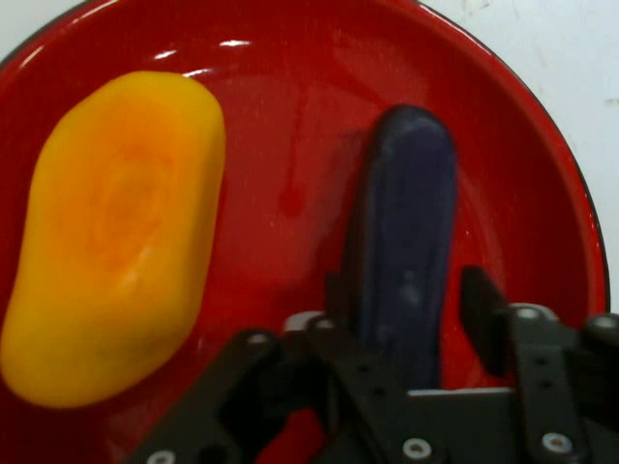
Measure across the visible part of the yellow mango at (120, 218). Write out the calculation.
Real span ≈ 11.7 cm
Edge pixels: (83, 406), (150, 72)
Apparent span = √((150 − 83)² + (406 − 72)²) = 341 px
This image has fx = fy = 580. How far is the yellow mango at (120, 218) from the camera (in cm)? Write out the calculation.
Depth = focal length × real span / apparent span = 580 × 11.7 / 341 = 19.9 cm
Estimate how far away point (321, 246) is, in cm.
24.9
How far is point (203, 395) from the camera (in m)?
0.122
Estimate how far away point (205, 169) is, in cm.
20.4
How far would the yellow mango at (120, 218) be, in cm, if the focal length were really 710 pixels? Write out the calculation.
Depth = focal length × real span / apparent span = 710 × 11.7 / 341 = 24.4 cm
